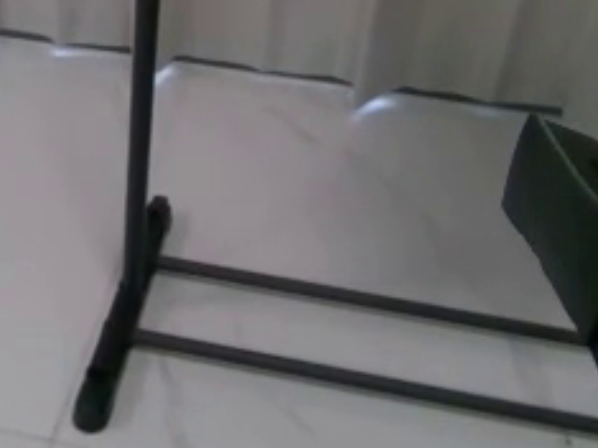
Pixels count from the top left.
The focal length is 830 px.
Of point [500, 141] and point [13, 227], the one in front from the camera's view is point [13, 227].
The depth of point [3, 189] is 1.21 meters.
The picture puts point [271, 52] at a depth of 1.58 meters.
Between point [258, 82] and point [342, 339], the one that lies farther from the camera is point [258, 82].
